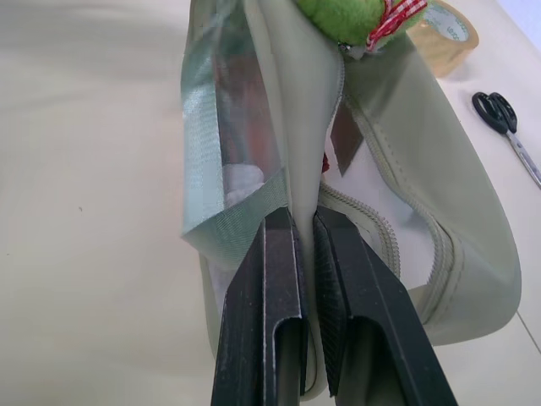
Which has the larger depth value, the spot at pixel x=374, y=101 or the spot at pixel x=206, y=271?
Between the spot at pixel x=206, y=271 and the spot at pixel x=374, y=101, the one that lies farther from the camera is the spot at pixel x=206, y=271.
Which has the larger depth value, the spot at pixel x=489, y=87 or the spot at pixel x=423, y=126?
Between the spot at pixel x=423, y=126 and the spot at pixel x=489, y=87, the one that lies farther from the camera is the spot at pixel x=489, y=87.
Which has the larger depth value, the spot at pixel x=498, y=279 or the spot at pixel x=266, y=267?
Between the spot at pixel x=266, y=267 and the spot at pixel x=498, y=279, the one that lies farther from the camera is the spot at pixel x=498, y=279.
